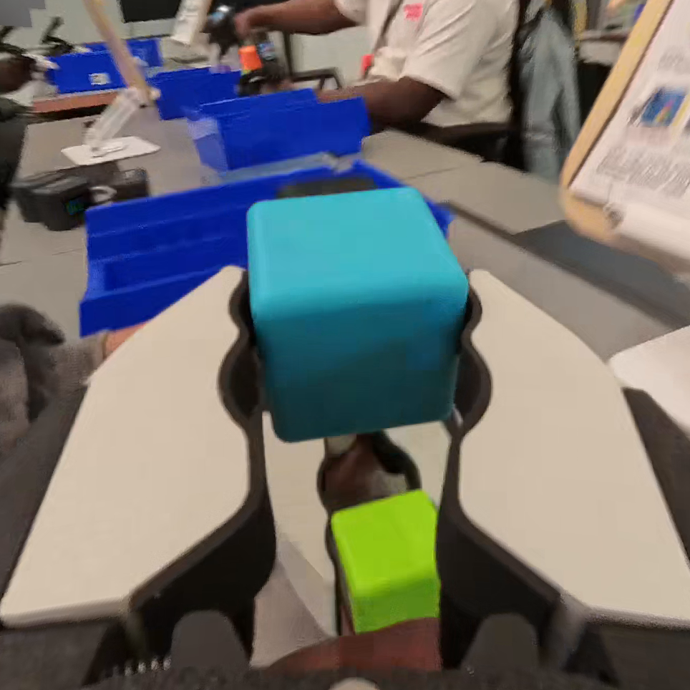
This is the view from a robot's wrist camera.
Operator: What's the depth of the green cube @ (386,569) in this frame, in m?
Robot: 0.211 metres
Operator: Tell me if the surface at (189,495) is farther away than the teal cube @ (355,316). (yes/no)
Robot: no
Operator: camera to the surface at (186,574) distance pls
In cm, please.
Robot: 6.7 centimetres
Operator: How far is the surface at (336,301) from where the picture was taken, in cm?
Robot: 10.7 centimetres
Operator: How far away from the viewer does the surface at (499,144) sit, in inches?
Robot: 52.2 inches
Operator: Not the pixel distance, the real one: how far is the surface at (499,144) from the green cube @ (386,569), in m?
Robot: 1.295 metres
